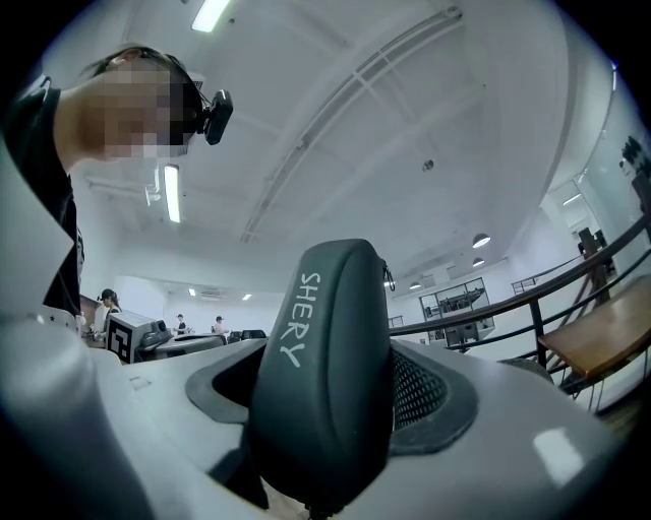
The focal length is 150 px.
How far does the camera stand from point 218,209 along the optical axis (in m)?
2.862

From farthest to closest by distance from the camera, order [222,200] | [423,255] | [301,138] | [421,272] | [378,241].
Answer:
[421,272]
[423,255]
[378,241]
[222,200]
[301,138]

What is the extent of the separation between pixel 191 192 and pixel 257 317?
26.281 feet

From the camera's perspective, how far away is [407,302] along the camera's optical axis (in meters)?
8.247

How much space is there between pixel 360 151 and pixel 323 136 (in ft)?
2.320

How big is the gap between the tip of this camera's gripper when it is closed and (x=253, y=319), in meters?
9.944

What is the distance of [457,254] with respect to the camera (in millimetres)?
5845

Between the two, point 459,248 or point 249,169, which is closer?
point 249,169

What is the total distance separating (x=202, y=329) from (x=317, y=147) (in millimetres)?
9533

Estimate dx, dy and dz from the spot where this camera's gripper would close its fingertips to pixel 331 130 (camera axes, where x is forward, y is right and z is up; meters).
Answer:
(1.806, 0.088, 2.075)

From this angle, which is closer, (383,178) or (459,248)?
(383,178)

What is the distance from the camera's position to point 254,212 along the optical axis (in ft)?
10.143

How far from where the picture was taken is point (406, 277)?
25.840 feet

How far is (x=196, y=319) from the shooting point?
6602mm

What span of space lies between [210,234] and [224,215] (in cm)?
91.9

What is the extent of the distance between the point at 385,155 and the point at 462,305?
815.3 centimetres

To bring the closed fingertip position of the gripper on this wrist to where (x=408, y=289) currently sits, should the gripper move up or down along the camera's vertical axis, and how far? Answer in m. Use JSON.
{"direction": "down", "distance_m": 1.388}

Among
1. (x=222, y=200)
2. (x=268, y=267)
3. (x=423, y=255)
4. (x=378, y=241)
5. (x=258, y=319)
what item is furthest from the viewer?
(x=258, y=319)

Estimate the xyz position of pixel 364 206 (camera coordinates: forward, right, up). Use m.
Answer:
(3.610, 0.958, 1.401)

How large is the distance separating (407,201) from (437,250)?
3.746m

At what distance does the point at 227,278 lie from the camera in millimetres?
3629

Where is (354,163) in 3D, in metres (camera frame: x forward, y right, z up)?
(2.517, 0.528, 1.850)

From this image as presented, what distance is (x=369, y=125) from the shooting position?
186.6 cm

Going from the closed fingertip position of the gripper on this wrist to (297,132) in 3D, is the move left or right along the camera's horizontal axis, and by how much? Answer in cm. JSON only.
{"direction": "left", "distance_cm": 39.9}

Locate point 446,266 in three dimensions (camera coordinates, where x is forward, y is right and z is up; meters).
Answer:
(5.729, 5.236, -0.138)

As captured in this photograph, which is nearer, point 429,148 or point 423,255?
point 429,148

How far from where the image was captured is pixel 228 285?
11.708ft
